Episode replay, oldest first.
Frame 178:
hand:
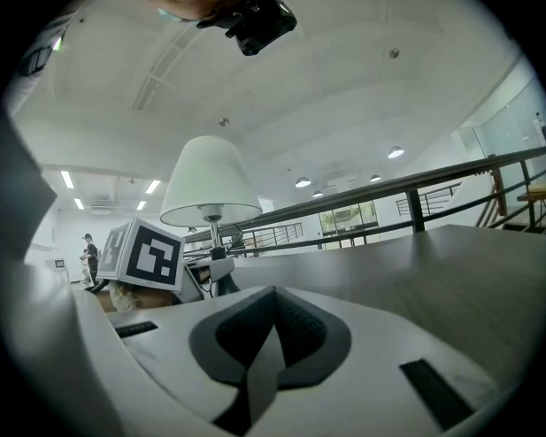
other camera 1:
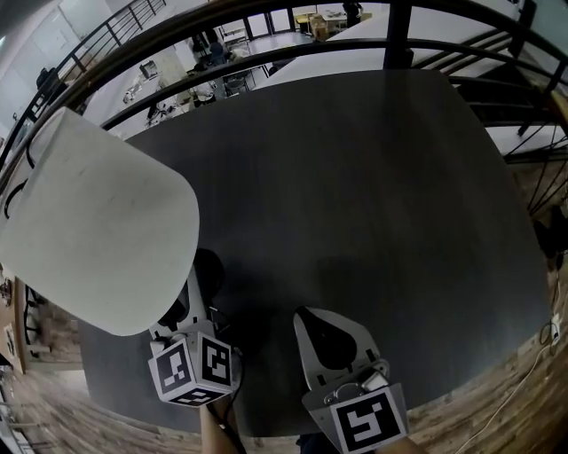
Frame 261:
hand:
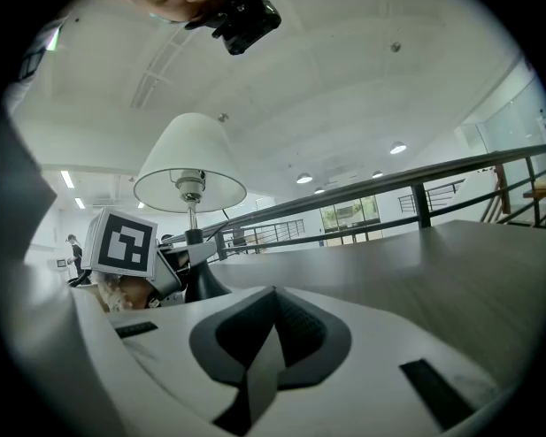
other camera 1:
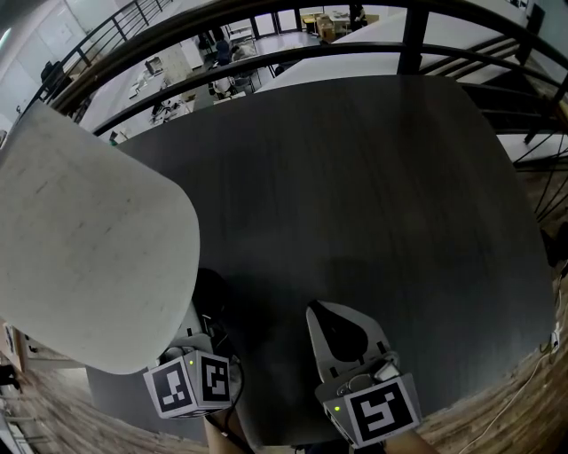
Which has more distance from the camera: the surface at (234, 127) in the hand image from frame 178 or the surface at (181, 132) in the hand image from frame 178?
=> surface at (234, 127) in the hand image from frame 178
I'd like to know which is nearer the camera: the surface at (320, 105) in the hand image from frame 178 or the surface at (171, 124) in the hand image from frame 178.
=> surface at (171, 124) in the hand image from frame 178
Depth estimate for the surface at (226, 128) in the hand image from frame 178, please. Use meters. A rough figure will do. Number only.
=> 2.7
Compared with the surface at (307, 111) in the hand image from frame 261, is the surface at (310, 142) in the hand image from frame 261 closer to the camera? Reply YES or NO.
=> NO
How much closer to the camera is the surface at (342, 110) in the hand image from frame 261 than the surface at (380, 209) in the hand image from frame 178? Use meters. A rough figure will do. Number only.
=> 2.1
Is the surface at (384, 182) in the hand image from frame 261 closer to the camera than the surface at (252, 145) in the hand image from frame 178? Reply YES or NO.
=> YES
